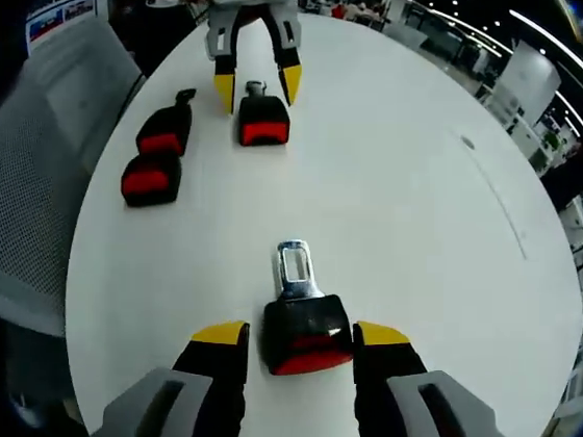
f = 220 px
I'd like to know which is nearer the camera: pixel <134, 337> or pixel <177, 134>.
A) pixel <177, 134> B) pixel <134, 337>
B) pixel <134, 337>
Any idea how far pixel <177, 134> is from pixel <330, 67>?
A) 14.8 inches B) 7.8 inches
A) 14.8 inches
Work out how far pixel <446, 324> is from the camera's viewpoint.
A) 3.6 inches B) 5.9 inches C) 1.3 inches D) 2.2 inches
B) 5.9 inches
